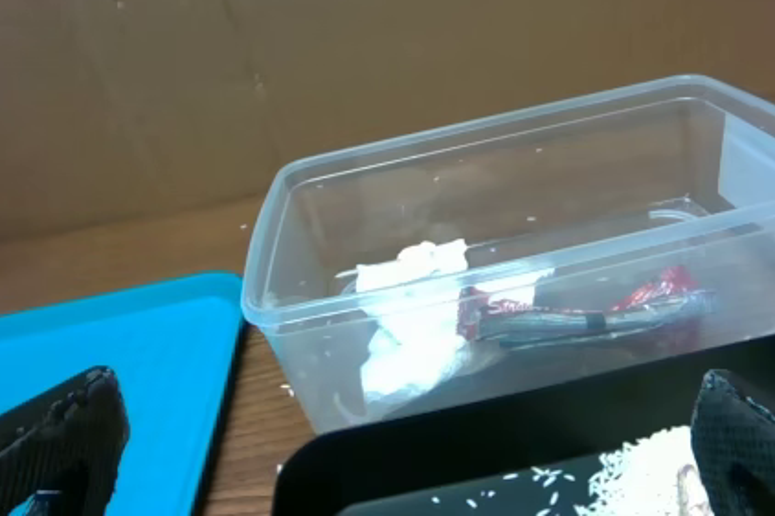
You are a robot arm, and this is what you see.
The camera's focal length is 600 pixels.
[INFO] finger-to-black tray seen at column 377, row 469 gap (centimetres): 20.9
